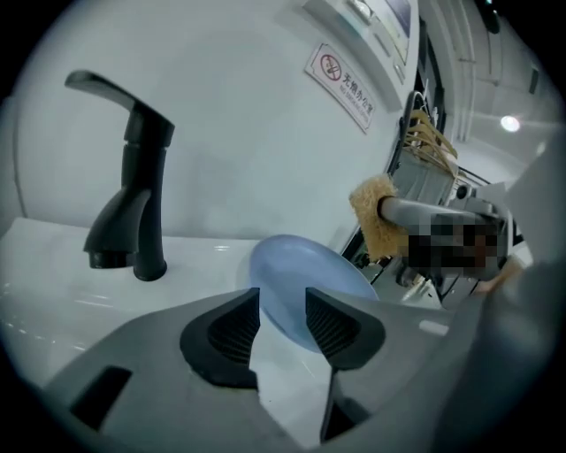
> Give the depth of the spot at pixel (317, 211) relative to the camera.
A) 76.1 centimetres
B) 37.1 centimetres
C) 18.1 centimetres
B)
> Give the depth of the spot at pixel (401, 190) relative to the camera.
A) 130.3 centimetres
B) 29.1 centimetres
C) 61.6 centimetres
C)
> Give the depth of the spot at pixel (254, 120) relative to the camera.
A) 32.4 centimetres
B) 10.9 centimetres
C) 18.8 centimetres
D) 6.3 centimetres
C)
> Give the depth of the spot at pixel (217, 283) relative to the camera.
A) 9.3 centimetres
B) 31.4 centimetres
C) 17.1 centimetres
C)
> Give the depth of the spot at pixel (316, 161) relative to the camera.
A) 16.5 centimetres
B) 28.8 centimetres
B)
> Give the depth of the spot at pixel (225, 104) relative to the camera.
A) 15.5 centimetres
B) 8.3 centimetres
A)
